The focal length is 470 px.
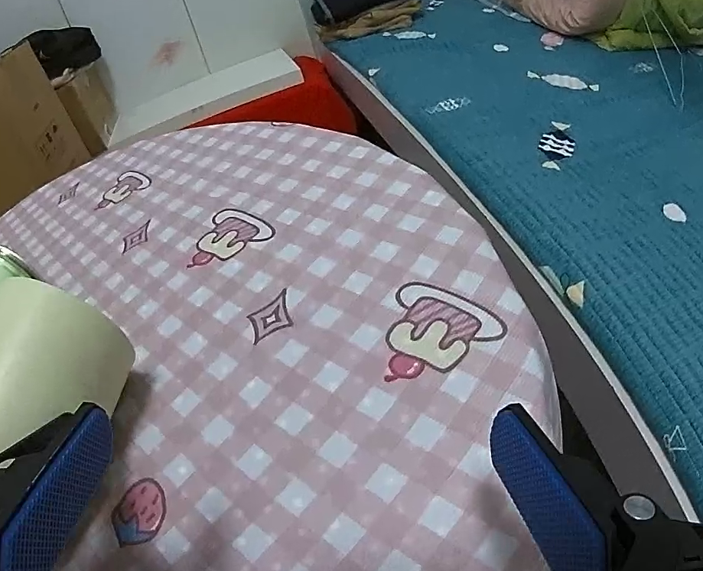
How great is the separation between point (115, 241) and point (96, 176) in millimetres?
132

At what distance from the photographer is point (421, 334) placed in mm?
203

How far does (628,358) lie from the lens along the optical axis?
46.3cm

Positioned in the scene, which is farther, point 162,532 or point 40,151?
point 40,151

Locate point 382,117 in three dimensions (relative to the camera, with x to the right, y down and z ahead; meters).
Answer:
(0.079, -0.398, 1.075)

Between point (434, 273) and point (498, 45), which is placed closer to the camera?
point (434, 273)

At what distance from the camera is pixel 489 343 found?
192 mm

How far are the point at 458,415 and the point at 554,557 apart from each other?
0.094 m

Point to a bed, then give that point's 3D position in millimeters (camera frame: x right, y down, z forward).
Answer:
(681, 208), at (504, -111, 581)

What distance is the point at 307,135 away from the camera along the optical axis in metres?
0.348

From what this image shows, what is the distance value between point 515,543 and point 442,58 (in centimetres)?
114.2

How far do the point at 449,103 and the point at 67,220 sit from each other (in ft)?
2.535

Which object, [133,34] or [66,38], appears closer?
[66,38]

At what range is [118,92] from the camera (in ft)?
4.601

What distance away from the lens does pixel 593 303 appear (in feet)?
1.707

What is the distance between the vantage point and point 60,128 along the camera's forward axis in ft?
3.224

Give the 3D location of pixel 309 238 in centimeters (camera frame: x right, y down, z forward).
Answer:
(-2.3, -2.6, 26.2)

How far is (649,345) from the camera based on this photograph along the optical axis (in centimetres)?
45.7
